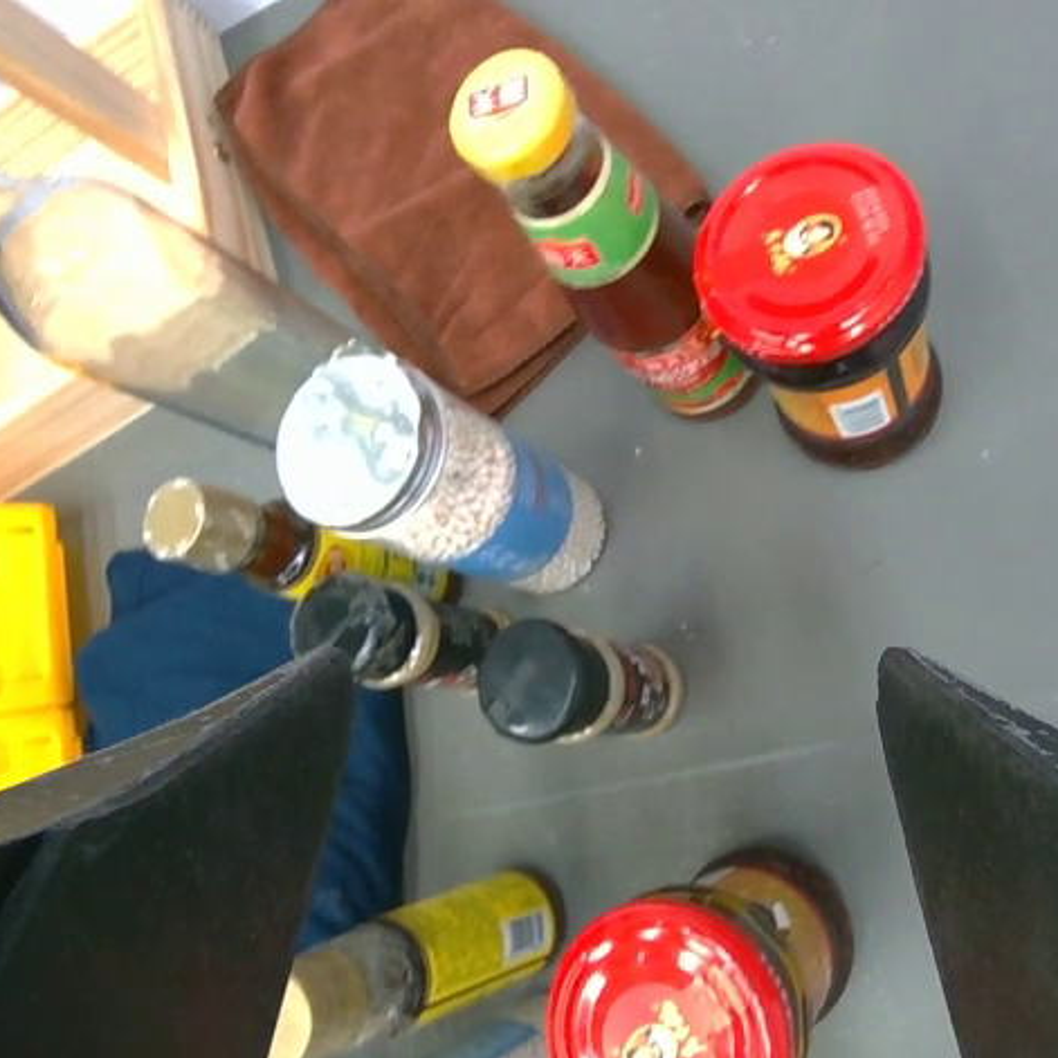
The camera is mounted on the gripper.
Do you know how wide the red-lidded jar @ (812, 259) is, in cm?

6.3 cm

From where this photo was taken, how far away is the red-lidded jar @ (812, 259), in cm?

24.7 cm.

